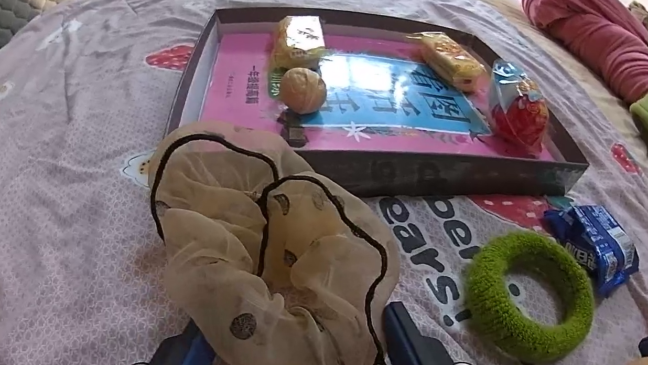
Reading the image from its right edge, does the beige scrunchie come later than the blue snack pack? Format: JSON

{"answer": "yes"}

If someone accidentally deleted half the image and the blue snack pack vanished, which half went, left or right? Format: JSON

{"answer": "right"}

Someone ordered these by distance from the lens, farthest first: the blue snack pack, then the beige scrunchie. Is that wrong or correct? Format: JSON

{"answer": "correct"}

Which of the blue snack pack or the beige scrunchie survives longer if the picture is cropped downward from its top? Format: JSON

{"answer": "the beige scrunchie"}

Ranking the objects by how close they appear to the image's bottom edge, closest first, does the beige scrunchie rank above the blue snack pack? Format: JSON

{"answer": "yes"}

